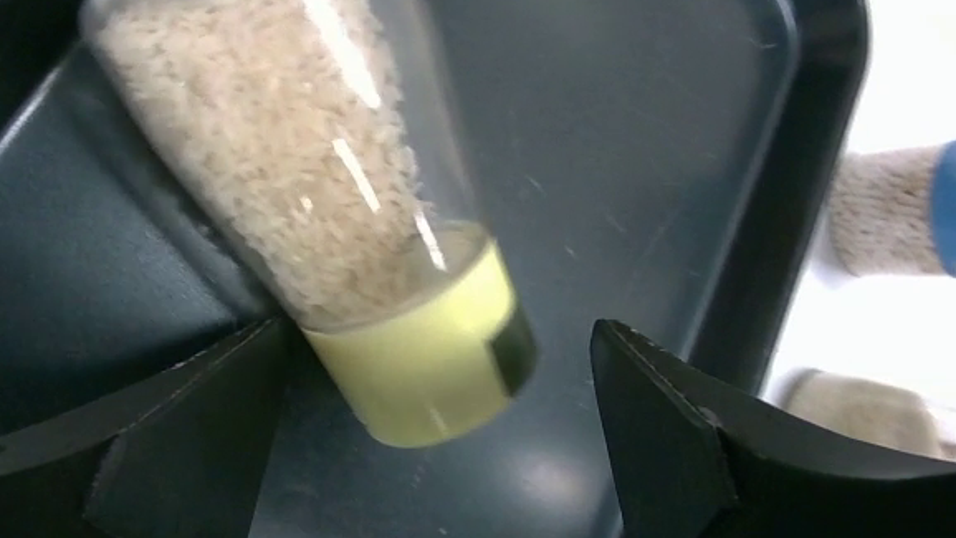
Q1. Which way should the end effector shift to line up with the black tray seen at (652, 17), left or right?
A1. right

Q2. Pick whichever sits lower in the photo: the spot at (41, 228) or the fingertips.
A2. the fingertips

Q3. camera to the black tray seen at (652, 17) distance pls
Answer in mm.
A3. approximately 230 mm

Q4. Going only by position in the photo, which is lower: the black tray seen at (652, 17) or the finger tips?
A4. the finger tips

